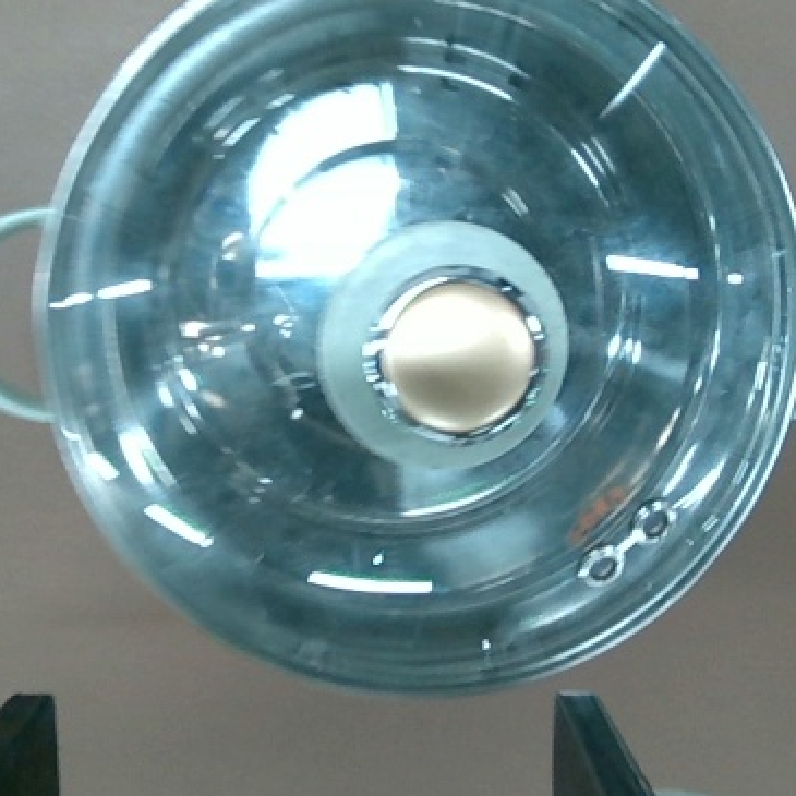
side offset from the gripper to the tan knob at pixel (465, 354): right 3.7cm
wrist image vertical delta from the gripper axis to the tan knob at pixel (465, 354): up 6.7cm
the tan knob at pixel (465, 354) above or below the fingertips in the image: above
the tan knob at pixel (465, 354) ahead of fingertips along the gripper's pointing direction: 5.3cm
